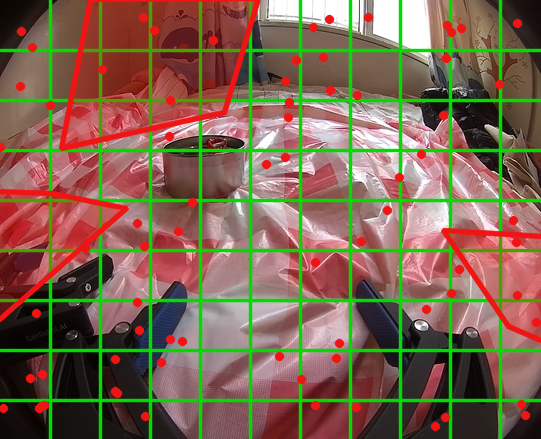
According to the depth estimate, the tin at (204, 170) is 19.3 cm from the camera.
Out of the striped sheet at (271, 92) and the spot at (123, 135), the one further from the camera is the striped sheet at (271, 92).
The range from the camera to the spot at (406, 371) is 4.2 cm.
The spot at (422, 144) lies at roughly 39.9 cm from the camera.
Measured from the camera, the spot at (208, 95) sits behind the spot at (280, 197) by 52.7 cm.
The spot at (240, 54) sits 74.3 cm from the camera.
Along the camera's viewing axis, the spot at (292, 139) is 31.6 cm out.
